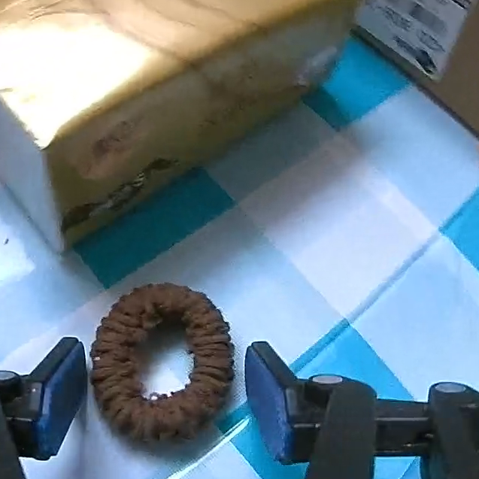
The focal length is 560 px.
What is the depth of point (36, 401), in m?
0.101
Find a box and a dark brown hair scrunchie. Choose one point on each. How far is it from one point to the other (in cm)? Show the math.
Box: pixel (104, 53), depth ≈ 15.1 cm
Dark brown hair scrunchie: pixel (162, 416), depth ≈ 14.4 cm
Difference across the image ≈ 10.0 cm
Depth difference = 15.1 - 14.4 = 0.7 cm
Distance = sqrt(difference across the image^2 + depth difference^2) = sqrt(10.0^2 + 0.7^2) = 10.0 cm
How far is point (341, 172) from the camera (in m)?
0.210
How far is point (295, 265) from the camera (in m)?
0.189
